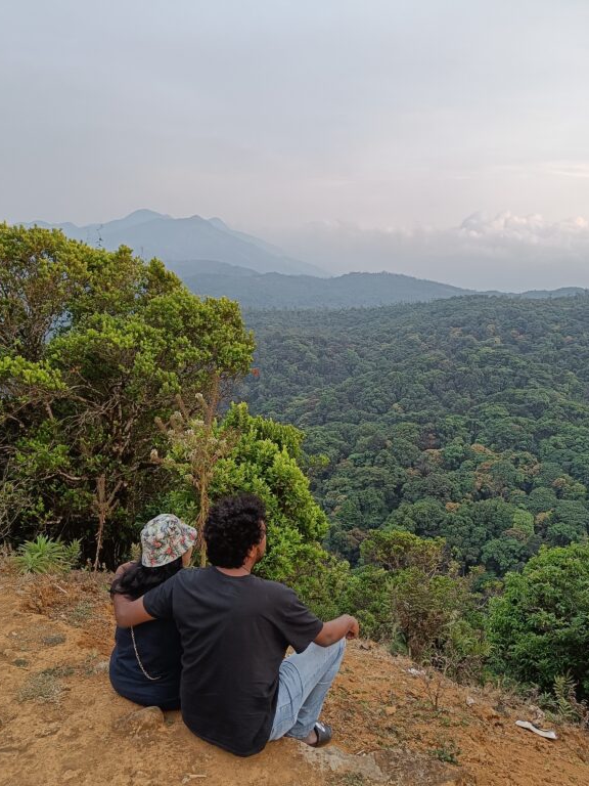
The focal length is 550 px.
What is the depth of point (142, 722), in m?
2.95
